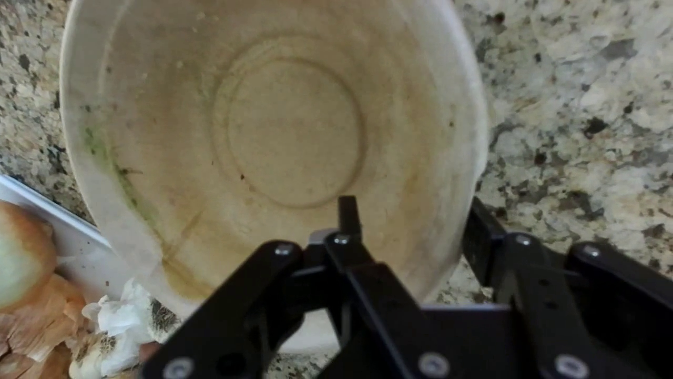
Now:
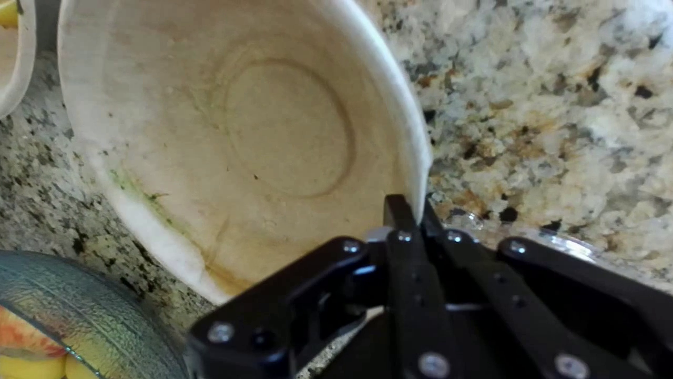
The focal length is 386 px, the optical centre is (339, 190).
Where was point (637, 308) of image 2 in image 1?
on the gripper
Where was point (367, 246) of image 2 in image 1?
on the gripper
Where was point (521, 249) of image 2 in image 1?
on the gripper
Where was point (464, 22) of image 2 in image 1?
out of view
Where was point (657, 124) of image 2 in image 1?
out of view
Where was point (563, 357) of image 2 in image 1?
on the gripper
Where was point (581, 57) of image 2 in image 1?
out of view
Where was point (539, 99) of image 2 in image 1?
out of view
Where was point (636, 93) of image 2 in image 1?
out of view
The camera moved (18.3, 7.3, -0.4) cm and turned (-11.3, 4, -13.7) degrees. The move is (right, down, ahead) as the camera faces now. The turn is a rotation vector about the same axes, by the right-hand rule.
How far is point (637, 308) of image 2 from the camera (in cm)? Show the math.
Match in image 1: it moves with the camera, so can't triangulate
Depth ≈ 9.4 cm
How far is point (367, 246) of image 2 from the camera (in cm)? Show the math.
Match in image 1: it moves with the camera, so can't triangulate
Depth ≈ 12.6 cm
